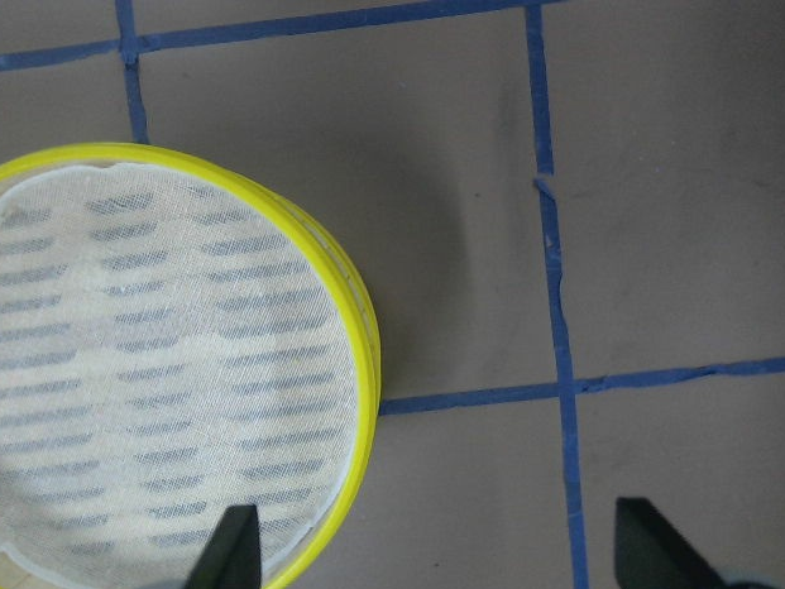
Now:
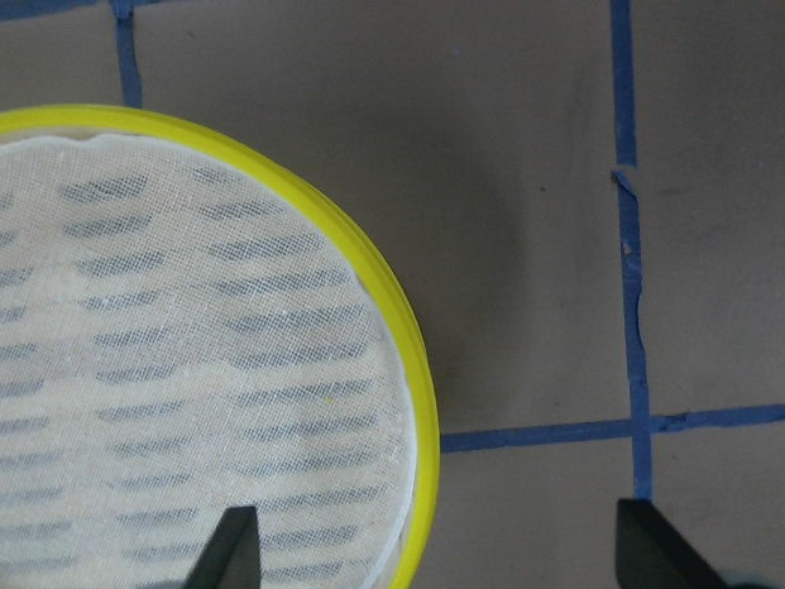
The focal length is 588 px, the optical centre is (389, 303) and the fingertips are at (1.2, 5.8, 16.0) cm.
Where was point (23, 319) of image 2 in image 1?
[59, 304]
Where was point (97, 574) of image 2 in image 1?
[120, 501]
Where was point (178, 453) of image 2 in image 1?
[181, 404]
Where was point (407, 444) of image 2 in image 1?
[356, 392]
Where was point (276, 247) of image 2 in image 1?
[252, 245]
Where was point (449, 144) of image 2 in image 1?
[399, 160]
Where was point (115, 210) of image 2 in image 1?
[129, 219]
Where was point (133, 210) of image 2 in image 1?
[142, 219]
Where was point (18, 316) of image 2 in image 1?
[55, 302]
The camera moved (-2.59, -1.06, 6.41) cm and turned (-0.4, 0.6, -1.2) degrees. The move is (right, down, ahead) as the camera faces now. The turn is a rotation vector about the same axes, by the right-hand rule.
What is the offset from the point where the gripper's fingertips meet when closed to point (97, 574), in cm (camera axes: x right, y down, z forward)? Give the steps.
Match in image 1: (120, 501)
Lens distortion: small
Corrected for the turn = (120, 501) rotated by (0.4, -0.6, 1.2) degrees = (109, 492)
Shift in y = 492 - 574 = -82 px
Pixels from centre = 492 - 303 = 189 px
Depth = (focal length × move down - pixels from centre × move ahead) / shift = (588 × (-1.06) - 189 × 6.41) / (-82) = (-623.28 - 1211.49) / (-82) = -1834.77 / (-82) = 22.4 cm
Right of the camera = (x - centre x) × depth / focal length = (97 - 389) × 22.4 / 588 = -11.1 cm
Down from the camera = (y - centre y) × depth / focal length = (574 - 303) × 22.4 / 588 = 10.3 cm
Offset = (right, down, depth) - fingertips = (-11.1, 10.3, 22.4) - (1.2, 5.8, 16.0) = (-12.3, 4.5, 6.4) cm
If I closed now, would that point be between the fingertips? no
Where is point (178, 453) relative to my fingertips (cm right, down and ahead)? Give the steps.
Match in image 1: (181, 404)
Lens distortion: small
Corrected for the turn = (181, 404) rotated by (0.4, -0.6, 1.2) degrees = (172, 396)
Shift in y = 396 - 453 = -57 px
Pixels from centre = 396 - 303 = 93 px
Depth = (focal length × move down - pixels from centre × move ahead) / shift = (588 × (-1.06) - 93 × 6.41) / (-57) = (-623.28 - 596.13) / (-57) = -1219.41 / (-57) = 21.4 cm
Right of the camera = (x - centre x) × depth / focal length = (178 - 389) × 21.4 / 588 = -7.7 cm
Down from the camera = (y - centre y) × depth / focal length = (453 - 303) × 21.4 / 588 = 5.5 cm
Offset = (right, down, depth) - fingertips = (-7.7, 5.5, 21.4) - (1.2, 5.8, 16.0) = (-8.9, -0.3, 5.4) cm
If I closed now, would that point be between the fingertips? no
